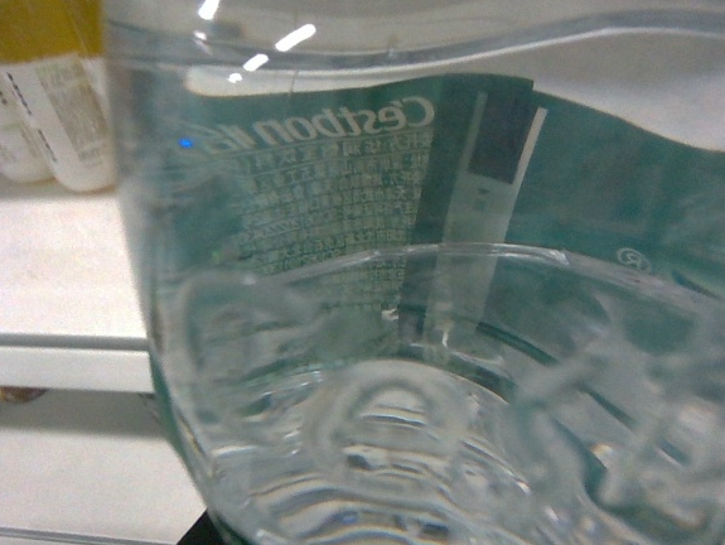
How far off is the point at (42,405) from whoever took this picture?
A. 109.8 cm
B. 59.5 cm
B.
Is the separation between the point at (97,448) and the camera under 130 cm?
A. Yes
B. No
A.
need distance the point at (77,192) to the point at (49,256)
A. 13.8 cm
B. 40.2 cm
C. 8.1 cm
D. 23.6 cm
C.
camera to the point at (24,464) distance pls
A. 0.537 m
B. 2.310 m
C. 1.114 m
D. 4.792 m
A.
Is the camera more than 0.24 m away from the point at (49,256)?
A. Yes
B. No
A.
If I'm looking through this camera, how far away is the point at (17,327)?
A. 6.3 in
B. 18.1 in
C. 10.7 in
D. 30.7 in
C.
